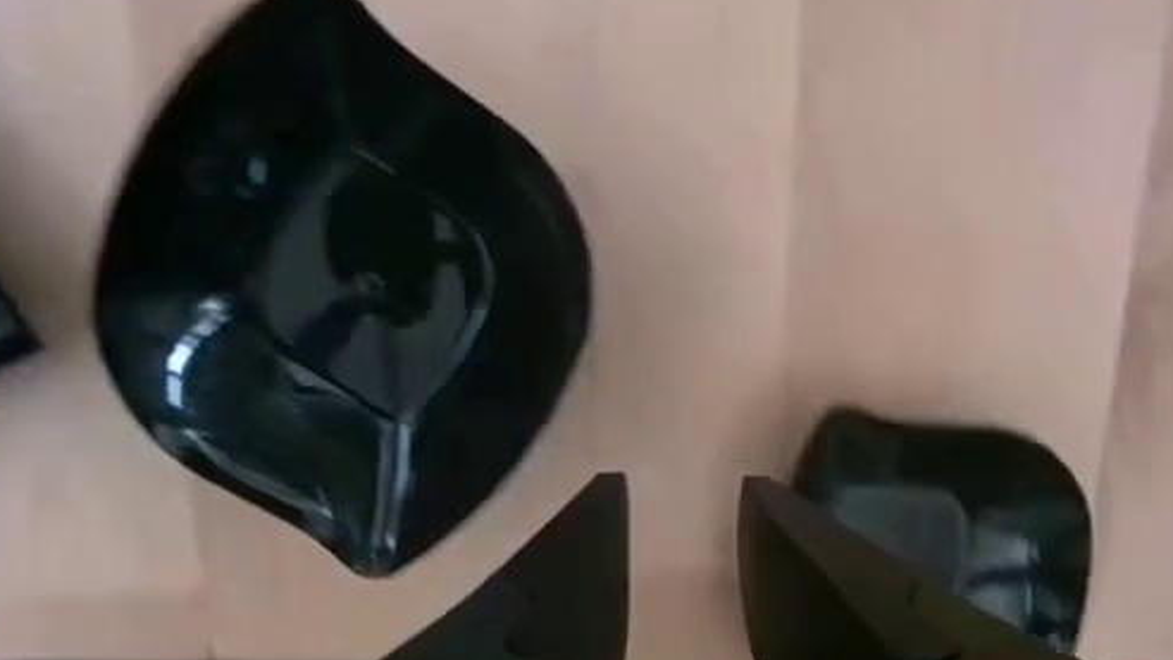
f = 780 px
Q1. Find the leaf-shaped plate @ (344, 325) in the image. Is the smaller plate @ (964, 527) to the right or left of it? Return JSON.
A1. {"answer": "right"}

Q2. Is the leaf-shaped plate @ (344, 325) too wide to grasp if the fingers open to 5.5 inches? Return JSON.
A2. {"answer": false}

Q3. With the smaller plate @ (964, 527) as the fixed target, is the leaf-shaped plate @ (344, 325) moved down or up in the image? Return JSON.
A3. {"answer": "down"}

